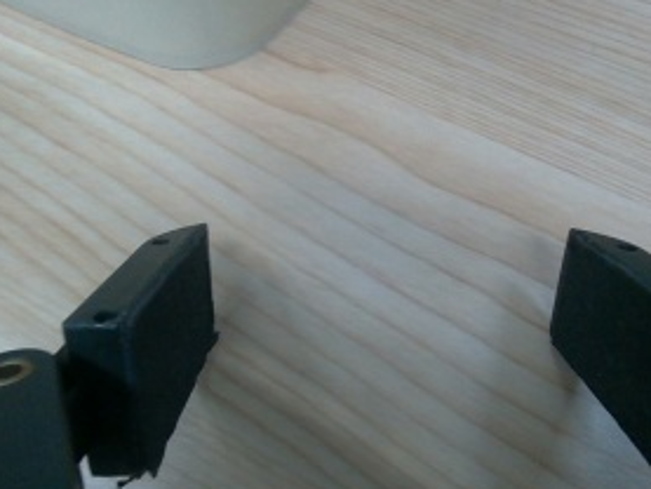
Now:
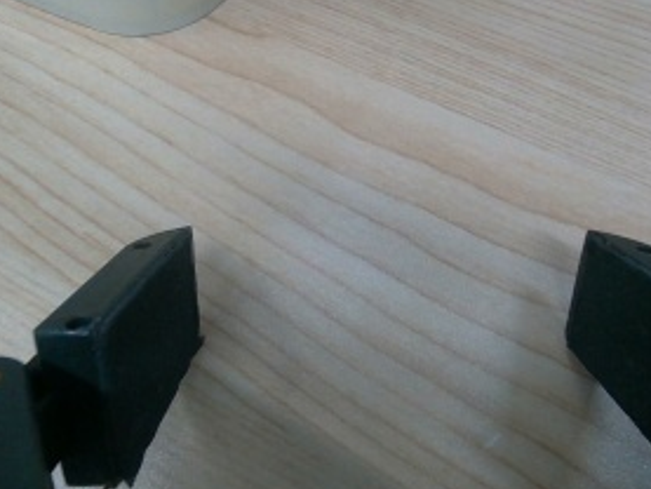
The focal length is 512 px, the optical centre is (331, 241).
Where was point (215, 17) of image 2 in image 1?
[271, 50]
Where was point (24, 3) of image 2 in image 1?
[70, 33]
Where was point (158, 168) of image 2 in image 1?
[221, 215]
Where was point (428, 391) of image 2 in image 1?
[524, 468]
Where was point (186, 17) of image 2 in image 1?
[242, 50]
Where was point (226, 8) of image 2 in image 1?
[282, 39]
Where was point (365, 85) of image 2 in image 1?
[433, 126]
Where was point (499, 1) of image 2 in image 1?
[566, 34]
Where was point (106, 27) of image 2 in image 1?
[159, 59]
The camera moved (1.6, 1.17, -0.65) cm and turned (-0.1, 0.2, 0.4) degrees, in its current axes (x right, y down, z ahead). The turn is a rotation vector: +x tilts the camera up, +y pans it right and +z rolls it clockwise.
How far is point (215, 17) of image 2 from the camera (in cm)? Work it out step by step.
In image 1: (271, 50)
Lens distortion: small
Without the rotation = (271, 50) rotated by (0.1, -0.2, -0.4) degrees = (268, 49)
Parallax in x = 268 - 215 = 53 px
Pixels from centre = 268 - 331 = -63 px
Depth = (focal length · move right - pixels from centre · move ahead) / parallax = (512 · 1.6 - (-63) · (-0.65)) / 53 = (819.2 - 40.95) / 53 = 778.25 / 53 = 14.7 cm
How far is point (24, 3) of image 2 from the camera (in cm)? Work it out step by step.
In image 1: (70, 33)
Lens distortion: small
Without the rotation = (70, 33) rotated by (0.1, -0.2, -0.4) degrees = (66, 33)
Parallax in x = 66 - 24 = 42 px
Pixels from centre = 66 - 331 = -265 px
Depth = (focal length · move right - pixels from centre · move ahead) / parallax = (512 · 1.6 - (-265) · (-0.65)) / 42 = (819.2 - 172.25) / 42 = 646.95 / 42 = 15.4 cm
